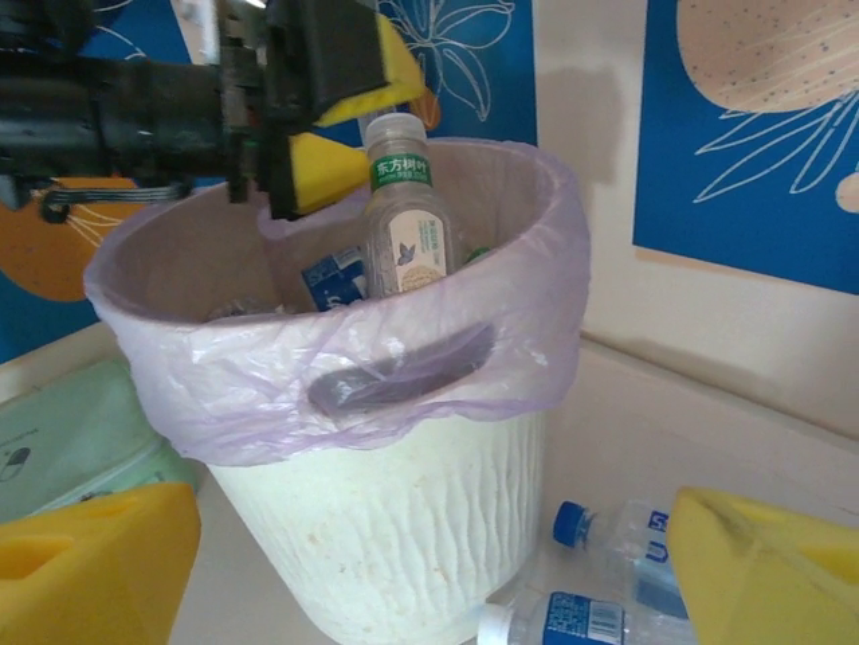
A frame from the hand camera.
- If the camera panned right, would the bottle @ (565, 618)'s distance from the centre of the view grow? Return JSON.
- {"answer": "no"}
- If the wrist turned the camera toward the blue cap @ (571, 520), would it be turning left or right? Return JSON.
- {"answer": "right"}
